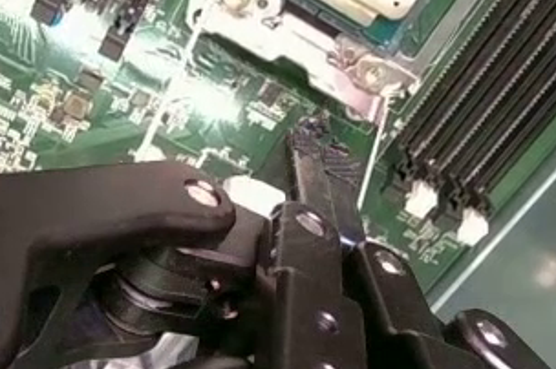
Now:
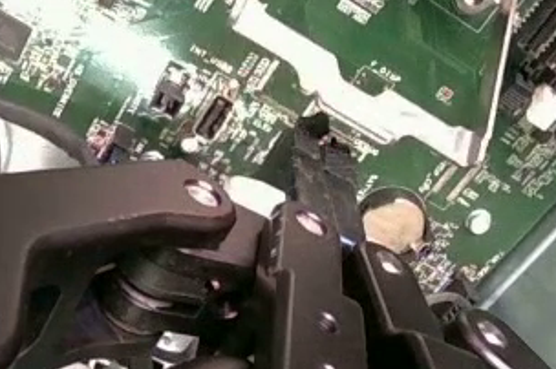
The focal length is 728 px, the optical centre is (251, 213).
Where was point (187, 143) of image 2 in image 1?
hidden
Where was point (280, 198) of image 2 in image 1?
moved
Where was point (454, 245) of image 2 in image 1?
hidden
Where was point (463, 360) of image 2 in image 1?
on the gripper
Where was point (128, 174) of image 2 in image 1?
on the gripper
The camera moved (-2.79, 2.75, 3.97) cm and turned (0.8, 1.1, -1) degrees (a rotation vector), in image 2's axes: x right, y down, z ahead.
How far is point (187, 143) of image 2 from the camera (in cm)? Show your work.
In image 1: hidden, so can't triangulate
Depth by eye ≈ 19.9 cm
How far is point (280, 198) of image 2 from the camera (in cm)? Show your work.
In image 1: it moved, so can't triangulate
Depth by eye ≈ 14.9 cm
